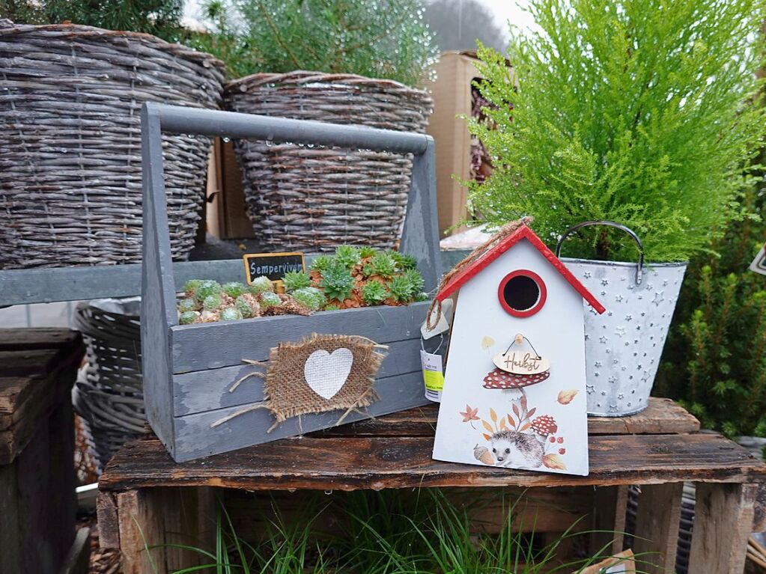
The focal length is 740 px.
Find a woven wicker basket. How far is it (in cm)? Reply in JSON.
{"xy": [323, 172], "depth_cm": 95.0}
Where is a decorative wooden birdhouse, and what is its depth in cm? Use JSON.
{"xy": [517, 361], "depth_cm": 68.1}
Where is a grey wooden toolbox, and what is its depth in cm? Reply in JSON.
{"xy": [224, 345], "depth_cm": 66.7}
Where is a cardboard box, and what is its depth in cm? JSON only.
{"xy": [451, 133], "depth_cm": 127.7}
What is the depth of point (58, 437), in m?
1.01
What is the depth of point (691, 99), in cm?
73.0
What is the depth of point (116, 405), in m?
1.17
